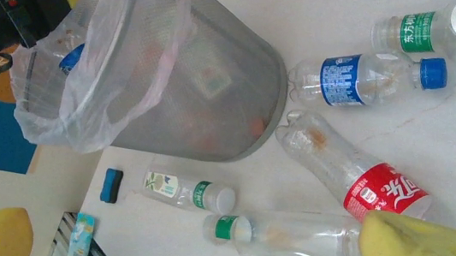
Relative to the red label near (x=383, y=190), how far left/right, up/down and forward/back is the blue cap near (x=433, y=67), using the camera's directions? (in cm) 5.7 cm right, then 11.4 cm up, then 1.6 cm forward.
How must the blue cap near (x=433, y=67) translate in the camera frame (left/right, up/down, forward/back) to arrive where the blue-capped bottle near (x=376, y=79) is? (in cm) 4.1 cm left, then 0.9 cm down, then 2.7 cm forward.
